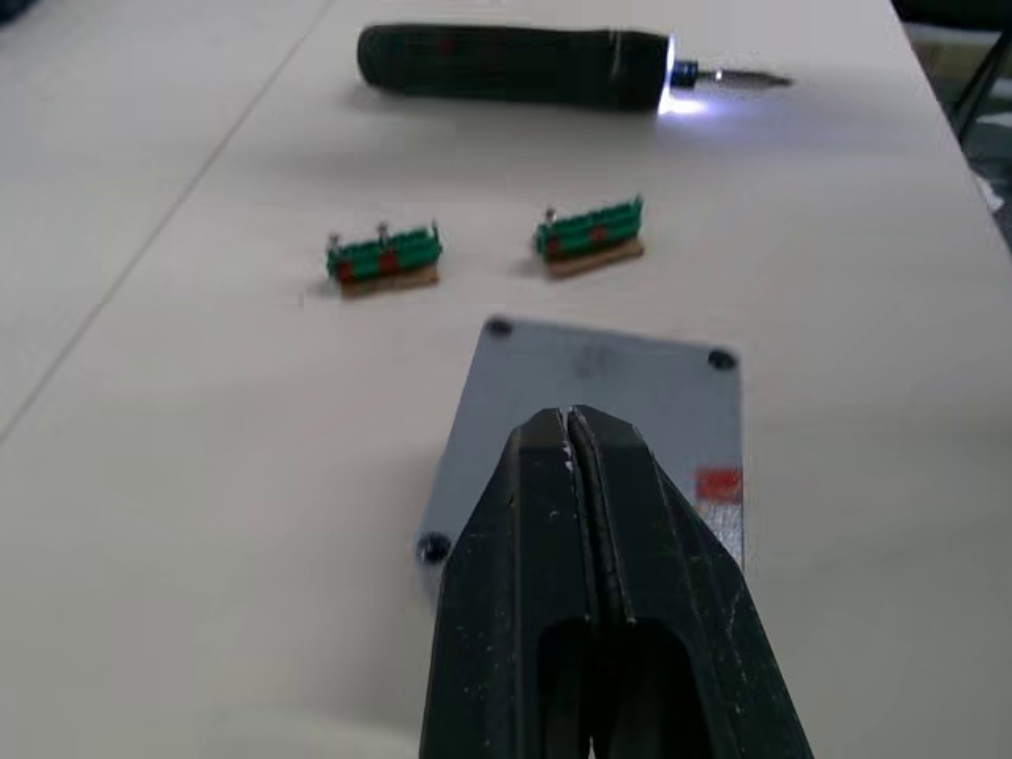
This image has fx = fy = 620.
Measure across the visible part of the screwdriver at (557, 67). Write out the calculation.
True span: about 23.8 cm
Edge pixels: (357, 61), (774, 75)
Span in the image = sqrt((774 - 357)^2 + (75 - 61)^2) = 417 px
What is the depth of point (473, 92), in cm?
32.9
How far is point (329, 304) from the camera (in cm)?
25.4
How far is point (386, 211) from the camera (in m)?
0.291
